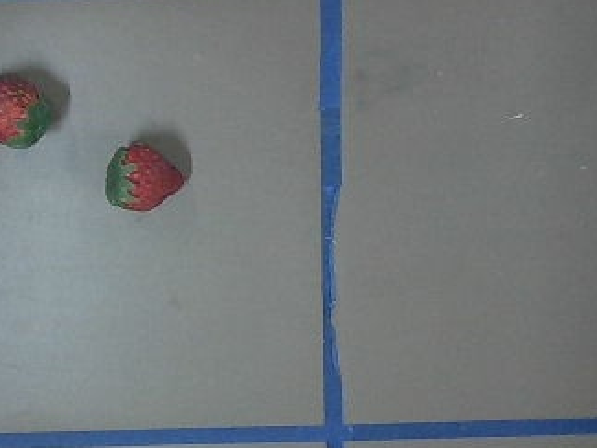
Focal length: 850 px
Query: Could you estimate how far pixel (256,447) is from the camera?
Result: About 46.8 centimetres.
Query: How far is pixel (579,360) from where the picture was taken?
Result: About 46.0 centimetres.
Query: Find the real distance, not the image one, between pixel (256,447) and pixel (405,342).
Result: About 10.0 centimetres.
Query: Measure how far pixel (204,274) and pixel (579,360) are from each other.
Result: About 20.2 centimetres.
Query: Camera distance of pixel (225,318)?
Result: About 44.6 centimetres.
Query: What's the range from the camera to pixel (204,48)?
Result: About 40.4 centimetres.
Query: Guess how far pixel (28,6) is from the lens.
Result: About 39.5 centimetres.
